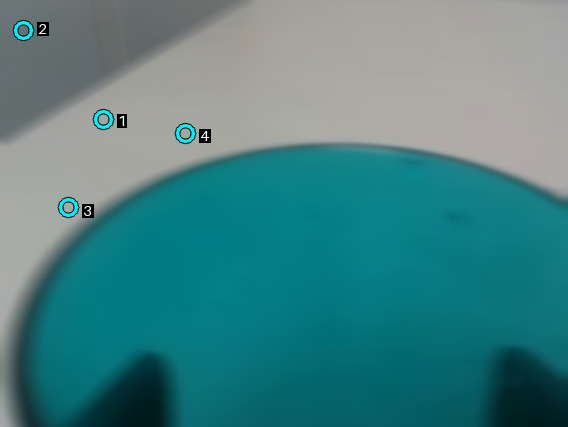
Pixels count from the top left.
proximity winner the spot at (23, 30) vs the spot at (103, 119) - the spot at (103, 119)
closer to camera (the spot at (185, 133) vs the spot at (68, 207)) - the spot at (68, 207)
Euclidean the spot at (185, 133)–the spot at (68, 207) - 8.8 centimetres
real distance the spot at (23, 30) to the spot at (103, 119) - 16.6 centimetres
